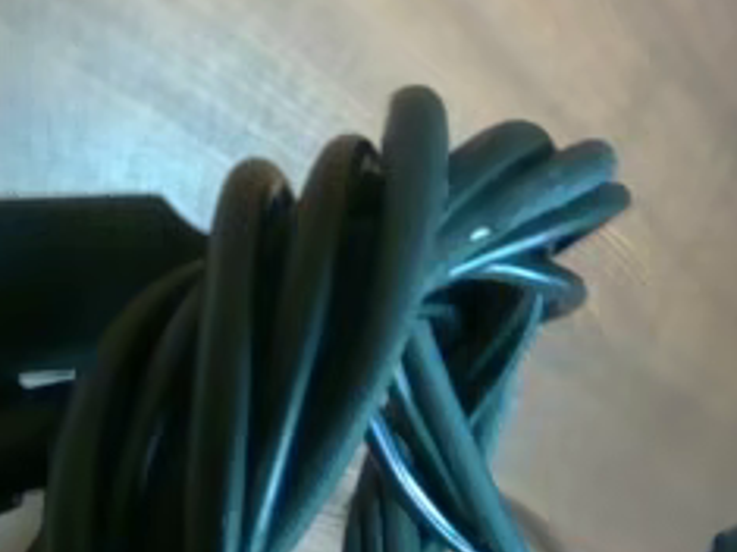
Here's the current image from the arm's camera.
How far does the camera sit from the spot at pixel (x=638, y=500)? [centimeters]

I'd estimate 53 centimeters.

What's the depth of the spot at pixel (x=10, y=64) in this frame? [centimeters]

That's 19 centimeters.

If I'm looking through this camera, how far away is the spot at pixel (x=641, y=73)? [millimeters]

About 402 millimeters from the camera.

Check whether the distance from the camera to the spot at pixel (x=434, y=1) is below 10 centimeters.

no

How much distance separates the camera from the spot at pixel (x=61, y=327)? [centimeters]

It's roughly 11 centimeters from the lens.

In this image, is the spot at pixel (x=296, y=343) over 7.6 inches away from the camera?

no

